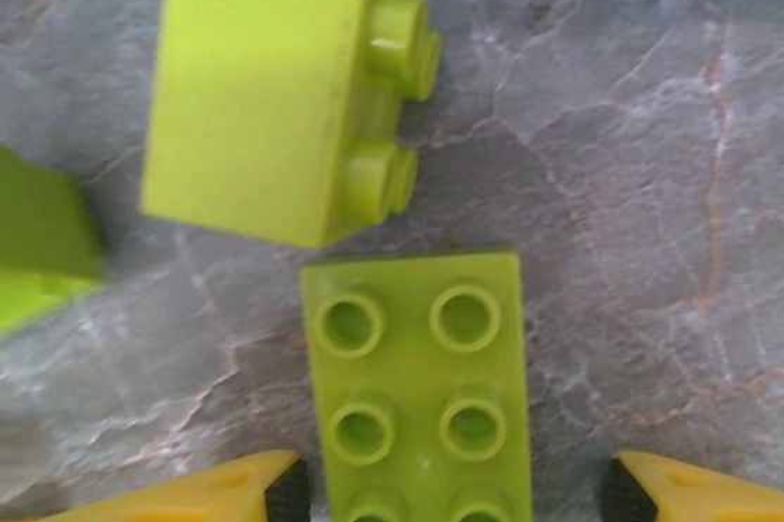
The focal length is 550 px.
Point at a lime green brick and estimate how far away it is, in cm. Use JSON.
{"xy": [414, 336], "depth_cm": 7.9}
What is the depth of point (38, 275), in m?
0.075
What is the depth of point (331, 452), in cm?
8.3
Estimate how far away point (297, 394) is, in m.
0.093
